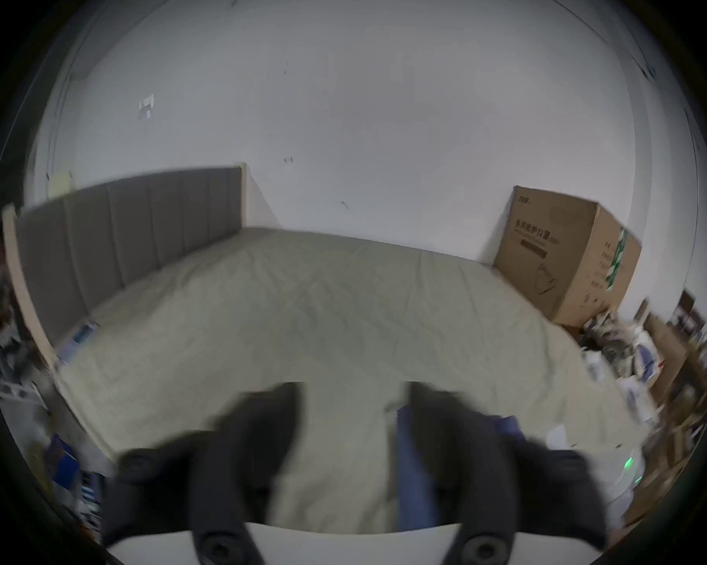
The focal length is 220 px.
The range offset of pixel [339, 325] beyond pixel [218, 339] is 10cm.
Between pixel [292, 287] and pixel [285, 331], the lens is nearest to pixel [285, 331].
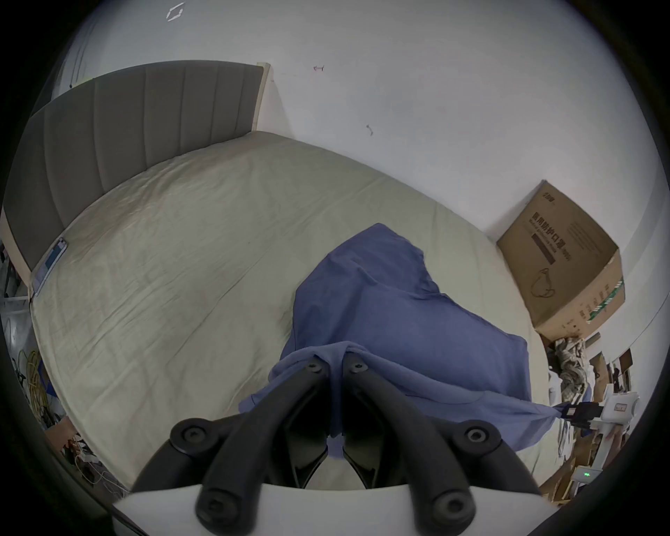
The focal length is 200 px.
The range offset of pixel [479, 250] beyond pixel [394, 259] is 26cm.
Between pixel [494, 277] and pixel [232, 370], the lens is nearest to pixel [232, 370].
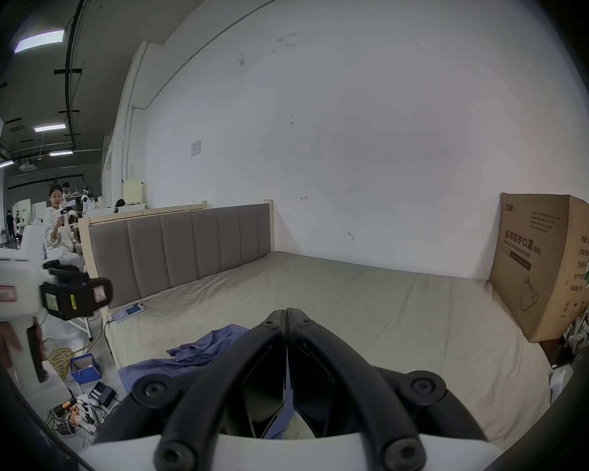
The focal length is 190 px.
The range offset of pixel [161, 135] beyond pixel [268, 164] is 109cm.
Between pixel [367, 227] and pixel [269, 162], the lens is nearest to pixel [367, 227].
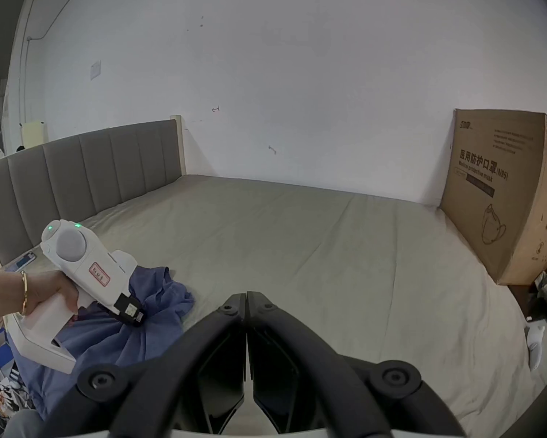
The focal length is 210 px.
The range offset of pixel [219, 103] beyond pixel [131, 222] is 36cm.
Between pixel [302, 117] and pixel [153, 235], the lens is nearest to pixel [153, 235].
